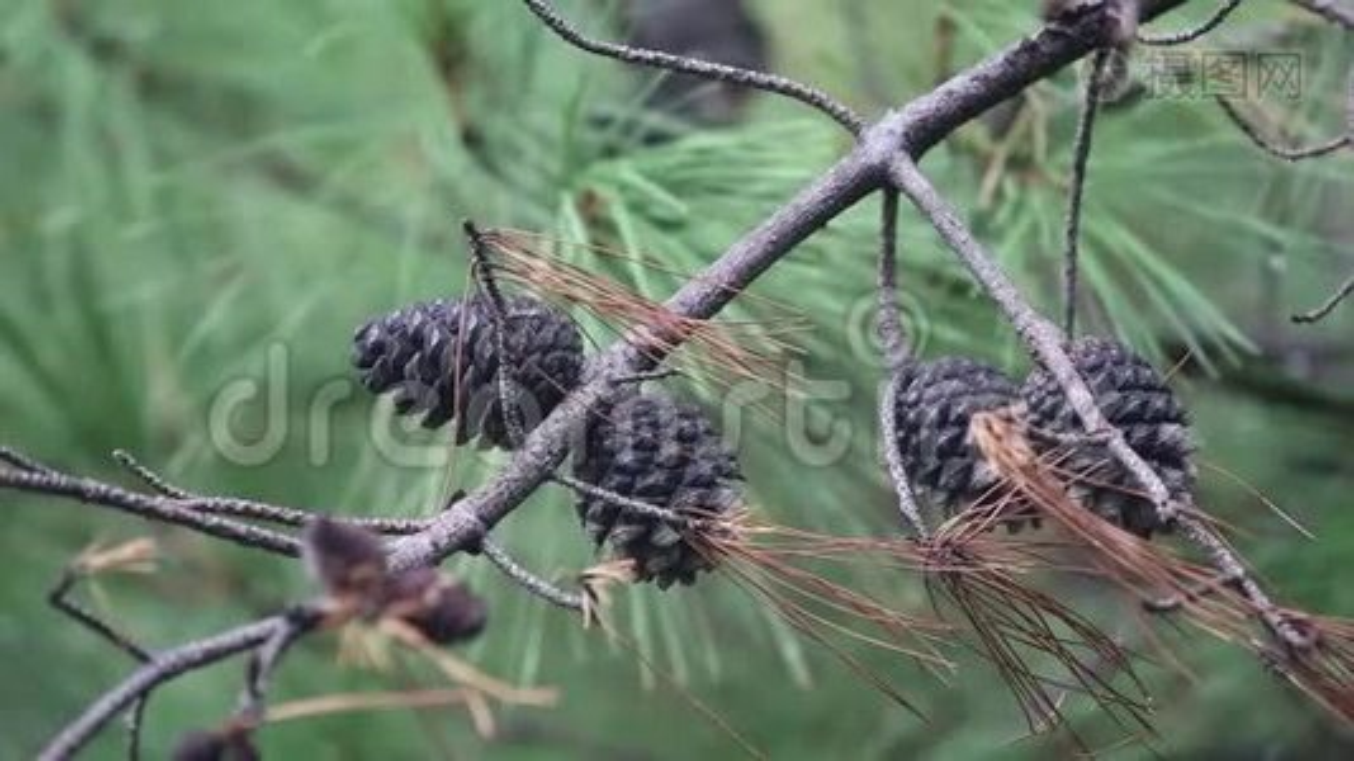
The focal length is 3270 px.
Query: What is the depth value of the pine branch at (1086,399)?
a: 365 mm
b: 674 mm
Result: b: 674 mm
Query: How far do you reckon the dark grey pine cone at (470,364) is from the thin twig at (893,364)?
a: 61 mm
b: 98 mm
Result: b: 98 mm
Query: Please tell me the depth of the thin twig at (893,364) as seen from the camera.
a: 747 mm
b: 1256 mm
Result: a: 747 mm
Query: By what amount is pixel (437,46) deeper than pixel (1266,627)?
a: 474 mm
b: 254 mm
Result: a: 474 mm
Query: What distance separates pixel (371,650) from the camera?
a: 597 mm
b: 1043 mm
Result: a: 597 mm
Query: what is distance of the dark grey pine cone at (470,364) to the camera
a: 754 mm
b: 2299 mm
c: 1317 mm
Result: a: 754 mm
Query: What's the camera's distance to pixel (1294,630)?
a: 649 mm
b: 949 mm
Result: a: 649 mm
